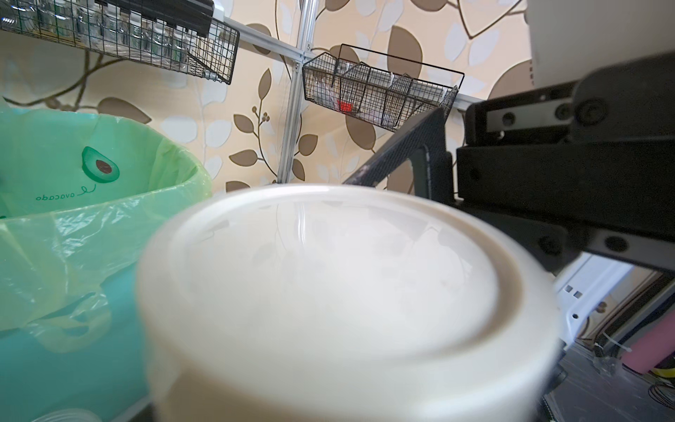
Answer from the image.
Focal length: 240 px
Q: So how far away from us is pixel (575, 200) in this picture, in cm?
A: 9.4 centimetres
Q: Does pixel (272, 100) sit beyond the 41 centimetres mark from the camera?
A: Yes
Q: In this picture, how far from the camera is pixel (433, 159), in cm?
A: 12.8 centimetres
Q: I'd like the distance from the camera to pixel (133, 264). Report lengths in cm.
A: 17.0 centimetres
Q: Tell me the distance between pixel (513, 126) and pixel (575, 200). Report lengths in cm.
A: 4.2 centimetres
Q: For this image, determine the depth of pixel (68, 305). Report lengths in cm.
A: 13.3 centimetres
